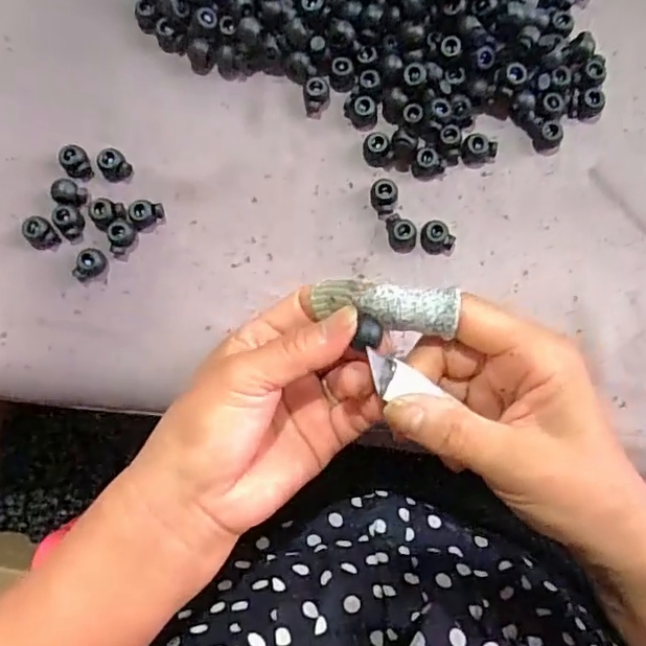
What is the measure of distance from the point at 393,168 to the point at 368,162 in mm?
15

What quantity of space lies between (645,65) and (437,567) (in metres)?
0.319

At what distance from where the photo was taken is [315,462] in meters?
0.280

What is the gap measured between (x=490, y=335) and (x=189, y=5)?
10.26 inches

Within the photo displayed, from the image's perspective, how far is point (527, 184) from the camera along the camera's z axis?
34.4cm

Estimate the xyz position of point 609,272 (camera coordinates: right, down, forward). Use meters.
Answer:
(0.165, -0.029, 0.335)

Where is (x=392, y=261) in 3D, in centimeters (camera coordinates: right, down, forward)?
(4.0, -3.6, 33.9)

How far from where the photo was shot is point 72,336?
0.340 m

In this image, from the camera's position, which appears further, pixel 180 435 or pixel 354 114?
pixel 354 114

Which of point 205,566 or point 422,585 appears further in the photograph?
point 422,585

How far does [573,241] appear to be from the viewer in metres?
0.337

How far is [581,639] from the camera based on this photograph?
0.309 m

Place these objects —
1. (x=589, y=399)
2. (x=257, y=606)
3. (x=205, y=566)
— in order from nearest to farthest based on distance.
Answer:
(x=589, y=399) < (x=205, y=566) < (x=257, y=606)

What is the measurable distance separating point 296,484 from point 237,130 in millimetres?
210

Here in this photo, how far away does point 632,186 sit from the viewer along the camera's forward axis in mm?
340

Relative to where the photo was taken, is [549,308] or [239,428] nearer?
[239,428]

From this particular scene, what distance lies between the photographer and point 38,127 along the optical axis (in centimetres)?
35.6

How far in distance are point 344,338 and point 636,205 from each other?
210 millimetres

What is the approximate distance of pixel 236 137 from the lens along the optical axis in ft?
1.147

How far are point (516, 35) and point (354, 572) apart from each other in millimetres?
308

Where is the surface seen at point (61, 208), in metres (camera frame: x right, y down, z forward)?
(-0.153, -0.067, 0.342)

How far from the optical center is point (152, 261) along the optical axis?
0.345 meters

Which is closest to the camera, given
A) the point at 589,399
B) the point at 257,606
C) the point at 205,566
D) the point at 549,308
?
the point at 589,399
